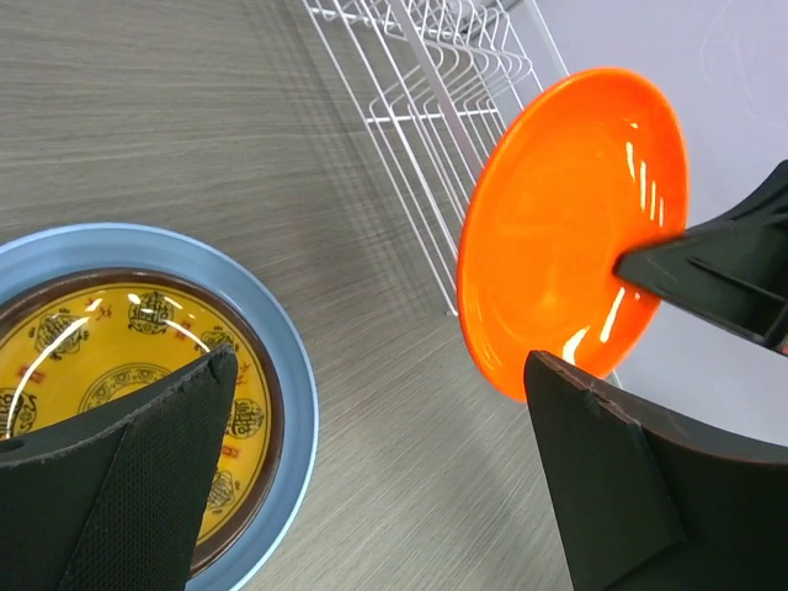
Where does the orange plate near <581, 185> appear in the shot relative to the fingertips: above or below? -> Above
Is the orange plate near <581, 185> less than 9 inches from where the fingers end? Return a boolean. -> True
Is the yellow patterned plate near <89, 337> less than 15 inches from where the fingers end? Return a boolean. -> True
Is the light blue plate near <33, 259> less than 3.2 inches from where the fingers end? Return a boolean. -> False
